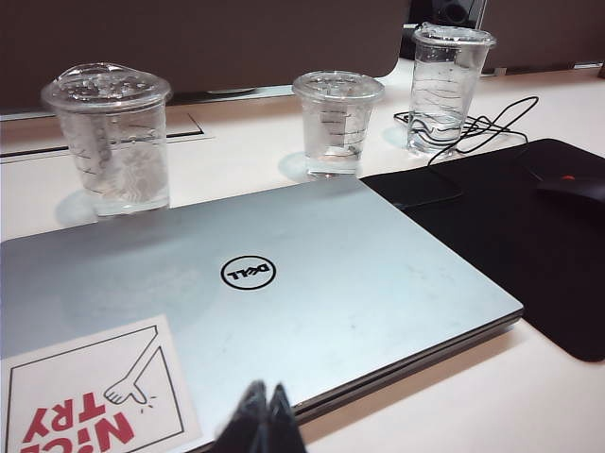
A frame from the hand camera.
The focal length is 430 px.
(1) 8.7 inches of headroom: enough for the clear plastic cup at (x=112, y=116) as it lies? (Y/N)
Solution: Y.
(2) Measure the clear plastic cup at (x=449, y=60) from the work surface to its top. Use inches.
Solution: 5.8 inches.
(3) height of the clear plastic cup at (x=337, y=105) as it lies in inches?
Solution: 4.3 inches.
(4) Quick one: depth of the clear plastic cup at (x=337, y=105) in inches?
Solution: 16.6 inches.
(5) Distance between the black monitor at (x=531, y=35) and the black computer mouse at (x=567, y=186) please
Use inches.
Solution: 26.2 inches.
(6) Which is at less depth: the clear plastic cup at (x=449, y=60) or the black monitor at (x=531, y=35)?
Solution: The clear plastic cup.
